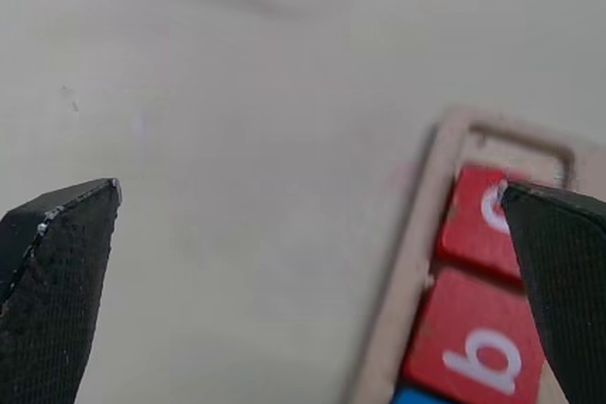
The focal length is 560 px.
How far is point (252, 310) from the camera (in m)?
0.150
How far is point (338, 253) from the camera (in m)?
0.159
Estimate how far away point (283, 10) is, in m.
0.203
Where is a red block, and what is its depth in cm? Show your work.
Pixel: (475, 353)
Edge pixels: (461, 403), (506, 292)
Apparent size = sqrt((506 - 461)^2 + (403 - 292)^2) = 120 px
Physical size ≈ 3.1 cm
Distance = focal length * physical size / apparent size = 560 * 3.1 / 120 = 14.5 cm
